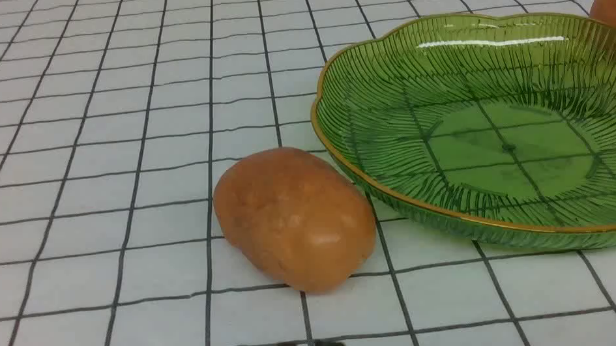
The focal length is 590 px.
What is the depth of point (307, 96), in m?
0.45
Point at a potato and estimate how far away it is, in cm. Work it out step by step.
Position in the image: (295, 217)
Opposite edges: (252, 262), (336, 171)
Size in the image = √((336 - 252)² + (262 - 171)²) = 124 px
True size ≈ 6.1 cm
Depth = focal length · true size / size in the image = 590 · 6.1 / 124 = 29.0 cm
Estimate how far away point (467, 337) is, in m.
0.27
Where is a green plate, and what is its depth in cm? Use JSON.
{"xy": [518, 124], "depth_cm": 40.1}
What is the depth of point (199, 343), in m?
0.28
